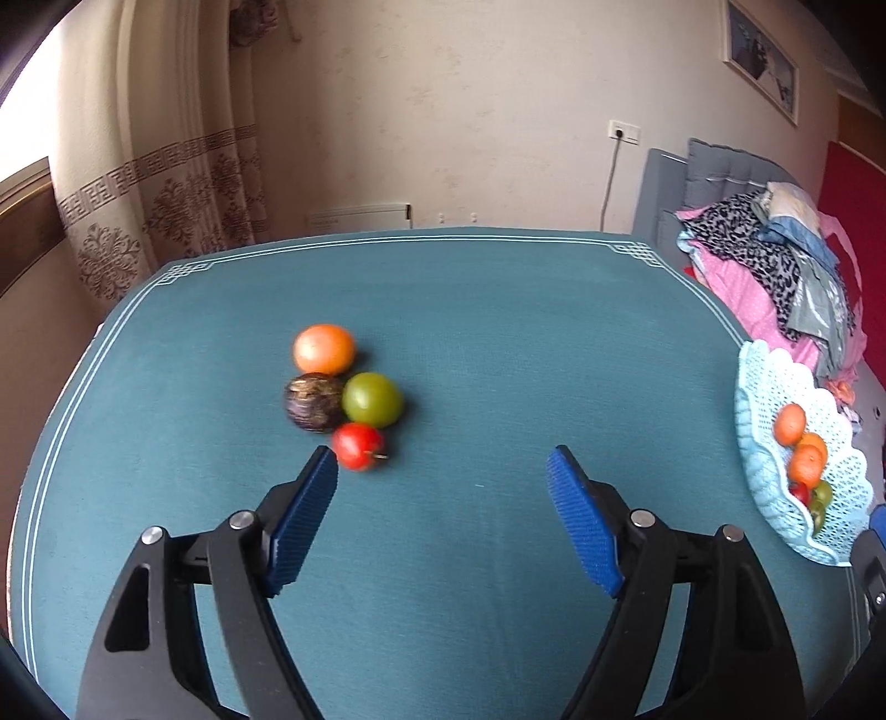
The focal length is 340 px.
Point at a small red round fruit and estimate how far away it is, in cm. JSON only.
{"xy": [359, 447], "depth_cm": 17.4}
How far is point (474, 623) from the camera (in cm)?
12.6
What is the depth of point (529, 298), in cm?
31.6
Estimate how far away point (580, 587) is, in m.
0.138
